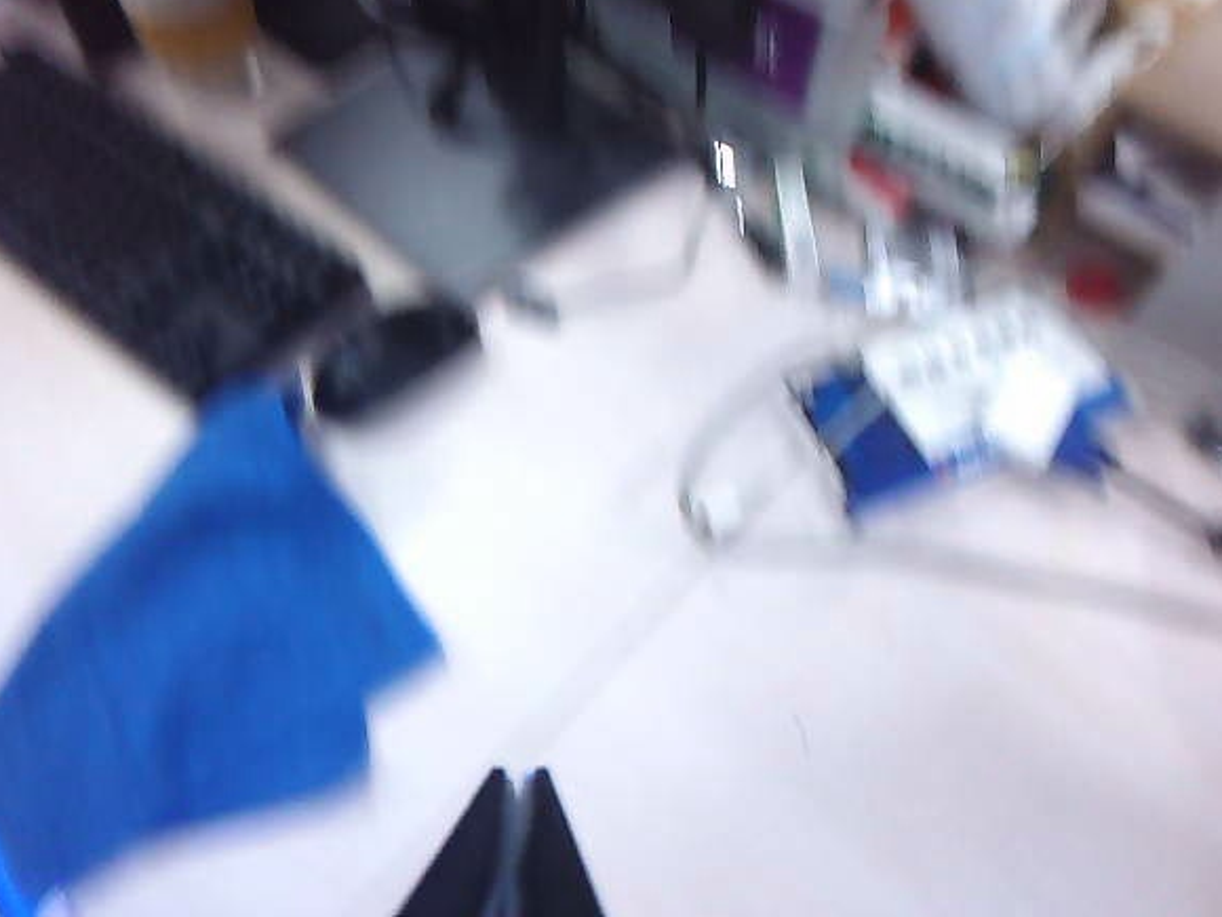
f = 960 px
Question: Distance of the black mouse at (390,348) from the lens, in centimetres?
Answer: The depth is 57.9 centimetres.

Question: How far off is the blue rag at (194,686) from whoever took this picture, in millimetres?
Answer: Maybe 487 millimetres.

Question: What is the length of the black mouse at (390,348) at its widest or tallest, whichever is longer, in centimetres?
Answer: I make the black mouse at (390,348) about 10.4 centimetres.

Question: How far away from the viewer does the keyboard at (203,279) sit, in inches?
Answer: About 23.8 inches.

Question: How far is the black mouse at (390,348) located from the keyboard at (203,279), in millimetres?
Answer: I'd say 133 millimetres.

